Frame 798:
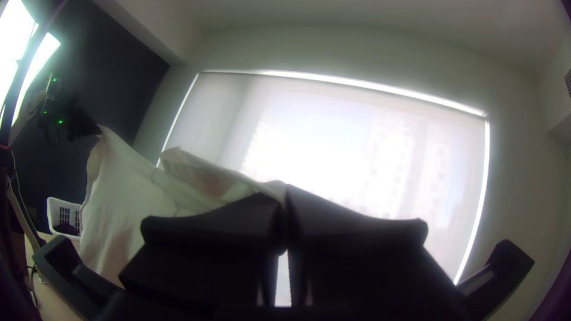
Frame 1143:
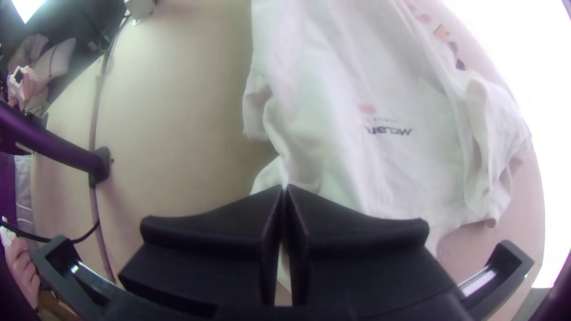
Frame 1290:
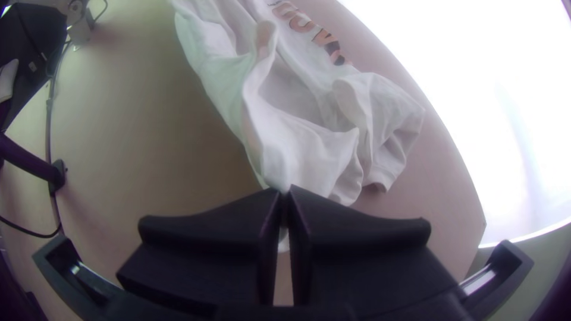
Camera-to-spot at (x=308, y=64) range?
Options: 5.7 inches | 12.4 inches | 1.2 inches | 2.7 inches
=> 12.4 inches
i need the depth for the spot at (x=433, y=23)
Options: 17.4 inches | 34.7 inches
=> 17.4 inches
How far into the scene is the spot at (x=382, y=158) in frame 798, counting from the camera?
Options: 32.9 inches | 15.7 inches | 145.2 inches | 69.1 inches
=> 32.9 inches
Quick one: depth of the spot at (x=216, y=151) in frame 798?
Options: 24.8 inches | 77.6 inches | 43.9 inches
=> 43.9 inches
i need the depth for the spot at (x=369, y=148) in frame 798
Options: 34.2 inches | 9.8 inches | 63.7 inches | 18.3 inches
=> 34.2 inches
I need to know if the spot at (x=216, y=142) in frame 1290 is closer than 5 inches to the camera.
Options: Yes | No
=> No
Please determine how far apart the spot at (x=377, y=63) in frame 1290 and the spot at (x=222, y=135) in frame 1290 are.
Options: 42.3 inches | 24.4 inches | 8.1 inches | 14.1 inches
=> 14.1 inches
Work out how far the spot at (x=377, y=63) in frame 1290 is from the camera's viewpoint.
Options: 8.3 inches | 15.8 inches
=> 15.8 inches
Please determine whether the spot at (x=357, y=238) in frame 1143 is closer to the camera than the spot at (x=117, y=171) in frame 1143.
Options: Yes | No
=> Yes
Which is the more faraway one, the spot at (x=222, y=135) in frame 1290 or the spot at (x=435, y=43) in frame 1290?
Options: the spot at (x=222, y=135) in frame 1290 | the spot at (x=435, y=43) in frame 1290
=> the spot at (x=435, y=43) in frame 1290
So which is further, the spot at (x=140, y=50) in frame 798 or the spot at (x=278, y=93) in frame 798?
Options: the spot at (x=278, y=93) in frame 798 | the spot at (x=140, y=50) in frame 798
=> the spot at (x=140, y=50) in frame 798
